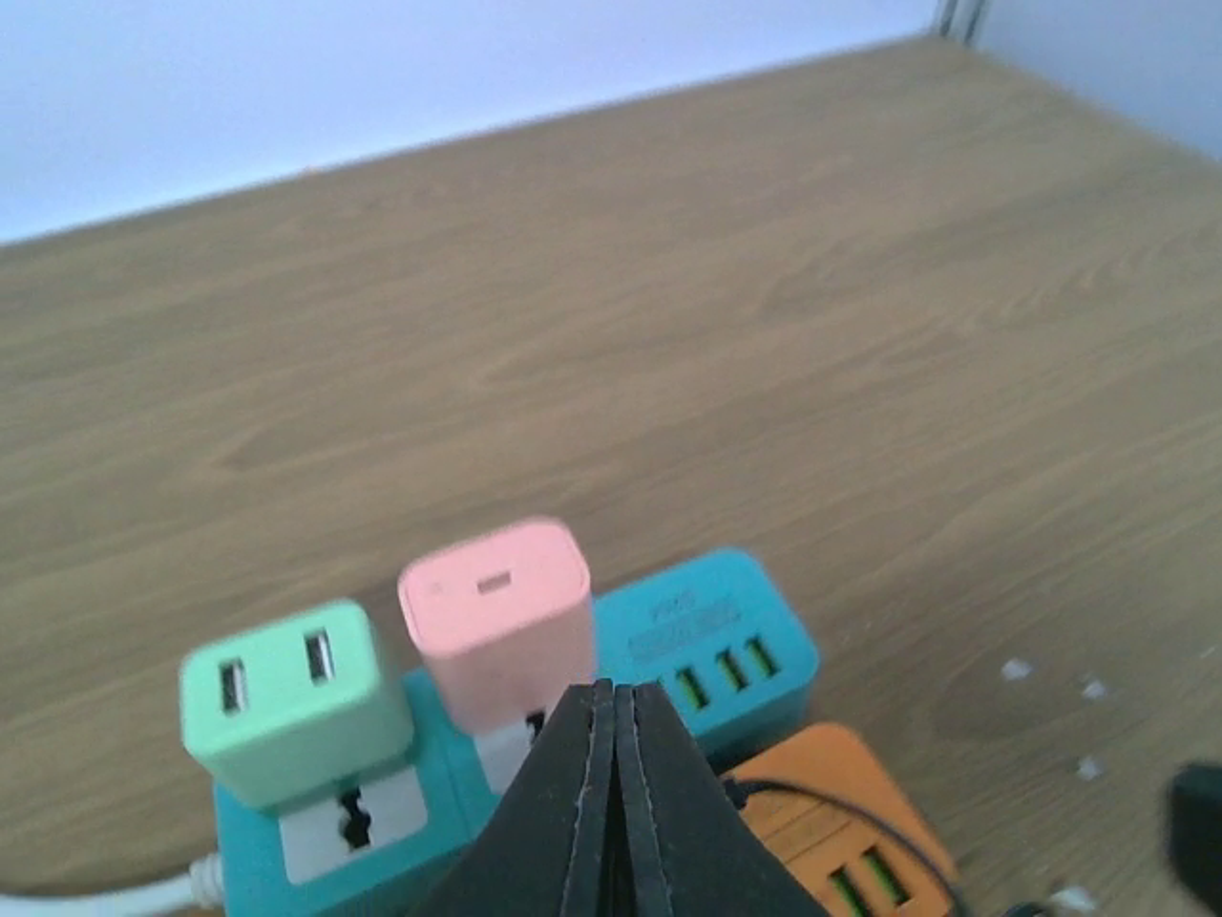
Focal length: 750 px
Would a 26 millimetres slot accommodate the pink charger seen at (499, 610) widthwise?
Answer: No.
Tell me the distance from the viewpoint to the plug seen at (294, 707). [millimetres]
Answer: About 153 millimetres.
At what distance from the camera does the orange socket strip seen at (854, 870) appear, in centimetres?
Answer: About 17.0 centimetres.
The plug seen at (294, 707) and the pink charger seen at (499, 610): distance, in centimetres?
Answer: About 4.6 centimetres.
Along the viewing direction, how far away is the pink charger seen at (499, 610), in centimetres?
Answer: About 16.7 centimetres.
